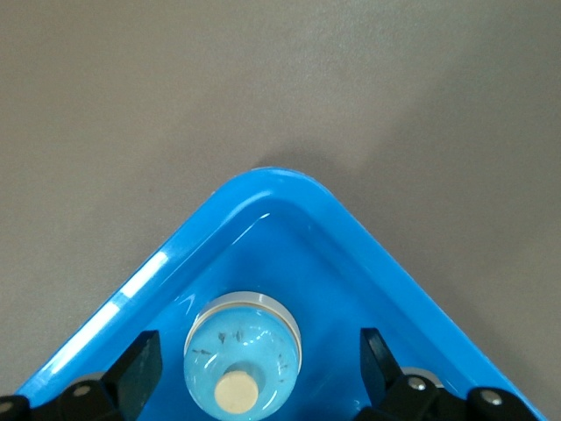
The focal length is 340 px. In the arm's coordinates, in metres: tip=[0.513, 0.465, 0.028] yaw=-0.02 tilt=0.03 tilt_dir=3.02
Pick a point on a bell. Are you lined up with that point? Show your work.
Bell: at (242, 354)
Where the gripper would land: (260, 335)
Offset right in the picture ≈ -0.008 m
Offset up in the picture ≈ -0.005 m
Picture right, in the arm's axes = (cos(yaw), sin(yaw)) = (cos(-0.02), sin(-0.02)) = (1.000, -0.020)
Picture up, in the arm's axes = (-sin(yaw), cos(yaw)) = (0.020, 1.000)
Move = offset right × picture right + offset up × picture up = -0.008 × (1.000, -0.020) + (-0.005) × (0.020, 1.000) = (-0.008, -0.005) m
Target = tip + move = (0.513, 0.465) + (-0.008, -0.005) = (0.505, 0.460) m
Length of the move = √((-0.008)² + (-0.005)²) = 0.009 m
Lined up (within 0.02 m)? 0.009 < 0.02, so yes
